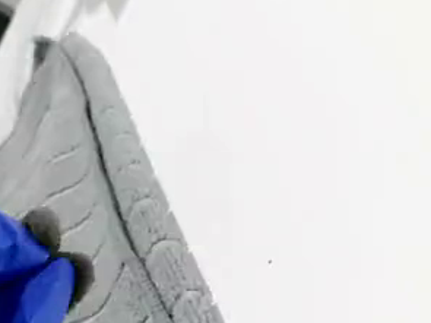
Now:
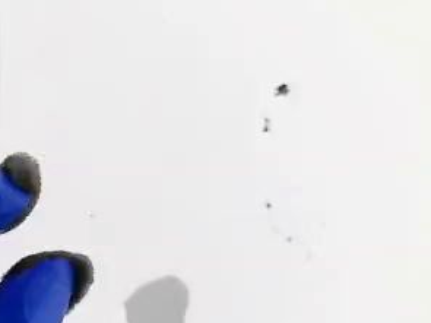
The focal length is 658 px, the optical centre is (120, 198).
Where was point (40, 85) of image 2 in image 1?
[207, 125]
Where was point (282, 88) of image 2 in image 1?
out of view
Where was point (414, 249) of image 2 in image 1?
out of view
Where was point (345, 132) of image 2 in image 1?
out of view
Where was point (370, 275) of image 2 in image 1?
out of view
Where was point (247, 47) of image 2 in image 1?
out of view
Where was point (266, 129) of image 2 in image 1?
out of view
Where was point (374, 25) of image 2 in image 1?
out of view
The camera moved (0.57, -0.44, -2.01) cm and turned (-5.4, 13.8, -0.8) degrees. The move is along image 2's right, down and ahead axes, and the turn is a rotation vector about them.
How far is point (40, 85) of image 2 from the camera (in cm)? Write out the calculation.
Same point in image 1: (207, 125)
Lens distortion: small
Corrected for the turn = (207, 125) rotated by (5.4, -13.8, 0.8) degrees = (49, 62)
Shift in y = 62 - 85 = -23 px
Pixels from centre = 62 - 198 = -136 px
Depth = (focal length × move down - pixels from centre × move ahead) / shift = (658 × (-0.44) - (-136) × (-2.01)) / (-23) = (-289.52 - 273.36) / (-23) = -562.88 / (-23) = 24.5 cm
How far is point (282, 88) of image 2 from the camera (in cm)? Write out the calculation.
Same point in image 1: out of view, so can't triangulate
Estimated depth ≈ 15.4 cm
